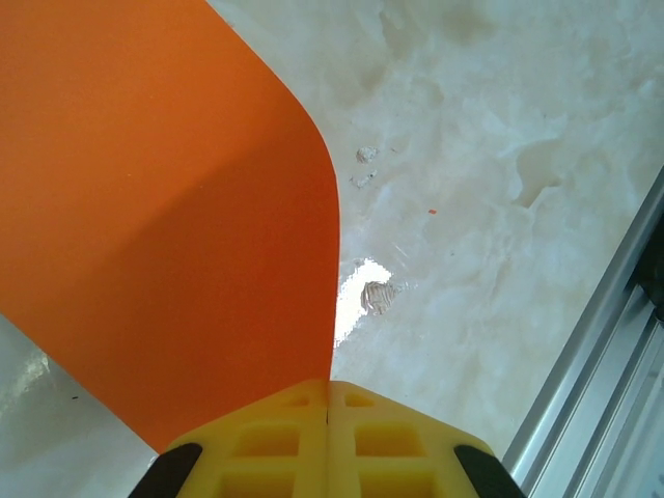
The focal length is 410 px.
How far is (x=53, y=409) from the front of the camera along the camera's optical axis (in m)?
0.12

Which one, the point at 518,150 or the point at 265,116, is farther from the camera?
the point at 518,150

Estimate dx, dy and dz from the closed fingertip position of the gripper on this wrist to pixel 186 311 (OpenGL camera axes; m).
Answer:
(-0.046, 0.015, -0.038)

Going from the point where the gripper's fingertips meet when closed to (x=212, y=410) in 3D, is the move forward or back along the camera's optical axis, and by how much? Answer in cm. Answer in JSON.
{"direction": "forward", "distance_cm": 4.1}

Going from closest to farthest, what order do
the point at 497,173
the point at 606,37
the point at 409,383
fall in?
the point at 409,383 → the point at 497,173 → the point at 606,37

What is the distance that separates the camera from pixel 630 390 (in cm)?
23.3

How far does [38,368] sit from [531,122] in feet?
0.76

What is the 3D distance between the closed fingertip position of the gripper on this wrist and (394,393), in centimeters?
8.2

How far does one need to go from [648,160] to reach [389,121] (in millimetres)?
188

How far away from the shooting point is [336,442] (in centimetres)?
6.4

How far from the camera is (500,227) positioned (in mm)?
194

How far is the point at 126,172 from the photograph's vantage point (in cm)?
12.5

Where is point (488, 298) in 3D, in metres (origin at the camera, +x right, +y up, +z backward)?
(0.076, -0.021, -0.190)

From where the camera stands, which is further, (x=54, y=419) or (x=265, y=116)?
(x=265, y=116)

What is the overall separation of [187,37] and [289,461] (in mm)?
132

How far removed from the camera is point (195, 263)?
5.23 inches

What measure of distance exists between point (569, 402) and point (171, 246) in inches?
8.29

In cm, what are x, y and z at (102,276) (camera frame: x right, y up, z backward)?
(-6.7, -0.7, -12.3)

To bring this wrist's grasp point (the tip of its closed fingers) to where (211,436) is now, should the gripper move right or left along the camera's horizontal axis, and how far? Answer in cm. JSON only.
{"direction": "left", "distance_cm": 1.9}

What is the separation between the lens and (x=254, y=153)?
0.14 metres

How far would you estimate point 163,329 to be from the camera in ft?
0.42

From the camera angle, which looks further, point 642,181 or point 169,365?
point 642,181

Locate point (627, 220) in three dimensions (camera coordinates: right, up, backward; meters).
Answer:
(0.177, 0.019, -0.236)

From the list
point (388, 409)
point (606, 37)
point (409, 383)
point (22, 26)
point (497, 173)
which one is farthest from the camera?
point (606, 37)

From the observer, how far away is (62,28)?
0.12m

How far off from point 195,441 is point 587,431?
23.3 cm

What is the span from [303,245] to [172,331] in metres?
0.05
